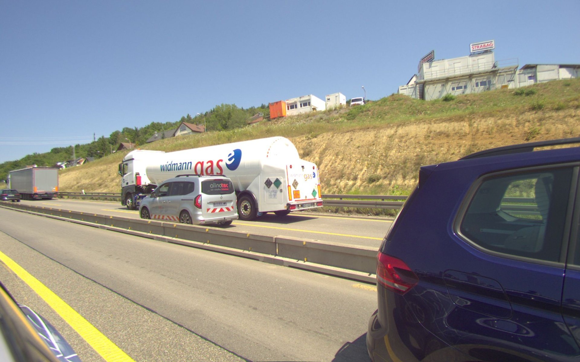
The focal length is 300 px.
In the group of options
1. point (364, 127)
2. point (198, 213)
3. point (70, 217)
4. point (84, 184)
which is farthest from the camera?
point (84, 184)

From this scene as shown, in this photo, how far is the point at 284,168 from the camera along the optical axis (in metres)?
11.1

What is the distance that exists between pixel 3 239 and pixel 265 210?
8.04 metres

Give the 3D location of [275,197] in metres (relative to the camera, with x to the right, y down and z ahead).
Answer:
(-0.40, 0.64, 11.37)

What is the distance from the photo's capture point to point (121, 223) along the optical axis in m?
9.71

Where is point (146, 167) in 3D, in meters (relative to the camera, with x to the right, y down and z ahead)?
(-8.60, -0.78, 18.71)

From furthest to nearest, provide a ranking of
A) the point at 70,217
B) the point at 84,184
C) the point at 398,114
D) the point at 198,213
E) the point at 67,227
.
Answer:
the point at 84,184, the point at 398,114, the point at 70,217, the point at 67,227, the point at 198,213

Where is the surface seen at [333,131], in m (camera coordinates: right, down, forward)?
(4.52, -4.43, 28.44)

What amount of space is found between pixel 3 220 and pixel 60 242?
387 inches

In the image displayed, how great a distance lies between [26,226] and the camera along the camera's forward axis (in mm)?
11901

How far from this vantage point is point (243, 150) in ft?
41.5

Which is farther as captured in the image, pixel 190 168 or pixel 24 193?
pixel 24 193

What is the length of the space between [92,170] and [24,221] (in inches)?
2157

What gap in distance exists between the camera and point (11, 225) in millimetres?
12550

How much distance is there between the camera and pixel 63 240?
8.53m

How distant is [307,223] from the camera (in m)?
11.3

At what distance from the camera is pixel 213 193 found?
9.01 meters

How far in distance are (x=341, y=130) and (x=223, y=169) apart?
16310mm

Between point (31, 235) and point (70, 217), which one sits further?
point (70, 217)

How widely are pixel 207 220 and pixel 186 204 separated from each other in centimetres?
124

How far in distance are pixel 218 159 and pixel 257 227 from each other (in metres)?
4.50

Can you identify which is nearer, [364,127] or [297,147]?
[297,147]

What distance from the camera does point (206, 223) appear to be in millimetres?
9173
